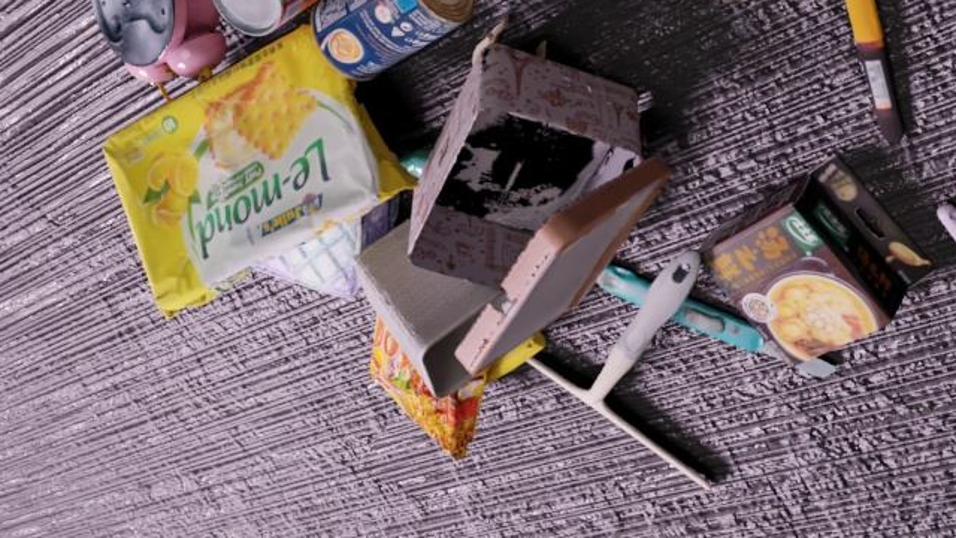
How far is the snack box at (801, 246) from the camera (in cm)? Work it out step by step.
Edges: (764, 198), (878, 331)
Physical size across the view ≈ 12.7 cm
Apparent size = √((878 - 764)² + (331 - 198)²) = 175 px
Focal length ≈ 1370 px
Distance from the camera = focal length · physical size / apparent size = 1370 · 12.7 / 175 = 99.4 cm
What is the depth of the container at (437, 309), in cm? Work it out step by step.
Edges: (372, 242), (469, 380)
Physical size across the view ≈ 13.7 cm
Apparent size = √((469 - 372)² + (380 - 242)²) = 169 px
Distance from the camera = focal length · physical size / apparent size = 1370 · 13.7 / 169 = 111.1 cm
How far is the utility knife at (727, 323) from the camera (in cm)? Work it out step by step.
Edges: (601, 275), (830, 375)
Physical size across the view ≈ 19.6 cm
Apparent size = √((830 - 601)² + (375 - 275)²) = 250 px
Distance from the camera = focal length · physical size / apparent size = 1370 · 19.6 / 250 = 107.4 cm
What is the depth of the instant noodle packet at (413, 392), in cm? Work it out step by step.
Edges: (376, 317), (462, 457)
Physical size across the view ≈ 14.4 cm
Apparent size = √((462 - 376)² + (457 - 317)²) = 164 px
Distance from the camera = focal length · physical size / apparent size = 1370 · 14.4 / 164 = 120.3 cm
